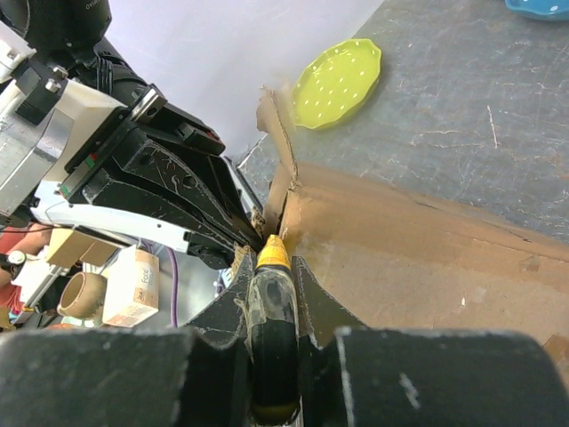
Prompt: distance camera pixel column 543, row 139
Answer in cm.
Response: 38.2 cm

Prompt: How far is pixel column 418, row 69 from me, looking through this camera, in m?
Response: 0.541 m

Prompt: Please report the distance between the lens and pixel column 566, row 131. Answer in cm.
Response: 37.1 cm

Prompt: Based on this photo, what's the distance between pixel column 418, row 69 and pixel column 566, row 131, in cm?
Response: 23.8 cm

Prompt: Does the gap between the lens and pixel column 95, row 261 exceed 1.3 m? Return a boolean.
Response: false

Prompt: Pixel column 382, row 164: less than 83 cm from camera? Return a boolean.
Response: true

